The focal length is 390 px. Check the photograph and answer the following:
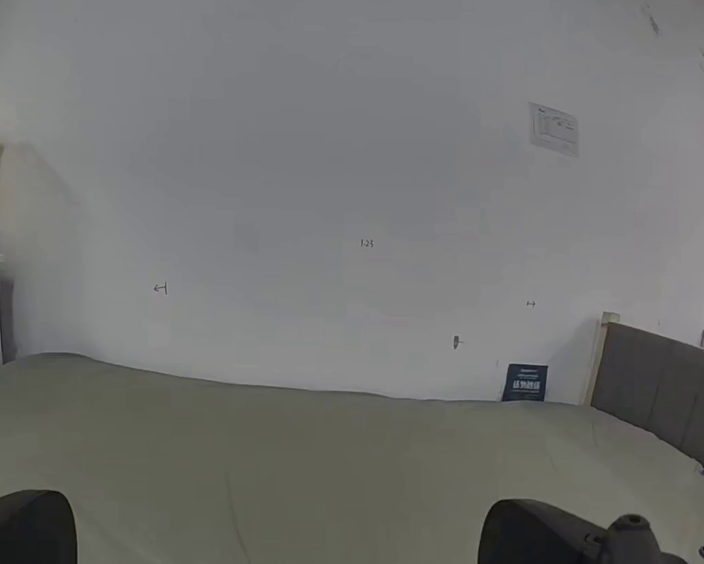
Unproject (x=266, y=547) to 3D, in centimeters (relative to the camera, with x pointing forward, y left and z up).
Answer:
(44.3, 10.4, -36.1)

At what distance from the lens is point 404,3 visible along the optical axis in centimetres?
117.9

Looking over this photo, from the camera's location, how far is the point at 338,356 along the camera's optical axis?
1231mm

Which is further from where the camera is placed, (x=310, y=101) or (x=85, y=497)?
(x=310, y=101)

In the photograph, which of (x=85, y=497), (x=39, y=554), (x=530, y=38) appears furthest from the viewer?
(x=530, y=38)

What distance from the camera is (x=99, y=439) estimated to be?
24.19 inches

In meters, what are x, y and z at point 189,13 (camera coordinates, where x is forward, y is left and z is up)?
(1.078, 0.508, 0.949)

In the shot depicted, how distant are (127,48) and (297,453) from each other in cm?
138.0

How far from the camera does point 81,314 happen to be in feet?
3.645

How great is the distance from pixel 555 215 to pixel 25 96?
2.000 meters

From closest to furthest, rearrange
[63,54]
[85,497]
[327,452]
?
[85,497] < [327,452] < [63,54]

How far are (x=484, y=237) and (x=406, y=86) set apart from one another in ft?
1.810

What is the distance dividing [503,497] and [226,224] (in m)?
1.035

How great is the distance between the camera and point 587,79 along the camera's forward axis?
1.297 m

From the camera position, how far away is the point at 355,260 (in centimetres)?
121.9

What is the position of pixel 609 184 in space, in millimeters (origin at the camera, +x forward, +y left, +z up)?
(1334, -1028, 396)

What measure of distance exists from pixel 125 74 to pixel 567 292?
1731 millimetres

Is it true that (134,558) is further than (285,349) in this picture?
No

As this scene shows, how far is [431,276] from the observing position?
1256 mm

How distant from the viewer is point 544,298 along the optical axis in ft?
4.332

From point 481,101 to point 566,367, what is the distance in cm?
99.9

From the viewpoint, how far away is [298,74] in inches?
45.31

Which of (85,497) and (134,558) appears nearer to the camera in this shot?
(134,558)
